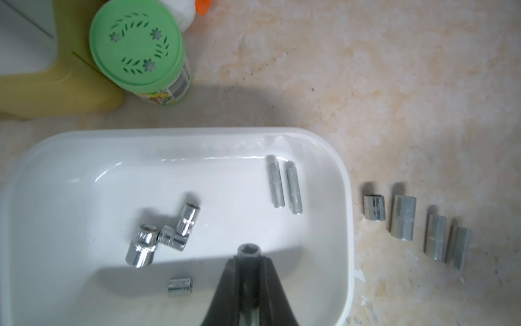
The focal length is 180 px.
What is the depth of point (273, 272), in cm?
8.2
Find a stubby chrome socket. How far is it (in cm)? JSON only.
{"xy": [143, 245], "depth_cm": 16.6}
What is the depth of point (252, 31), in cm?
20.5
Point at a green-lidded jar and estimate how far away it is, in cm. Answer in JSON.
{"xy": [134, 37], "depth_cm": 14.1}
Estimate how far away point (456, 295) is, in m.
0.230
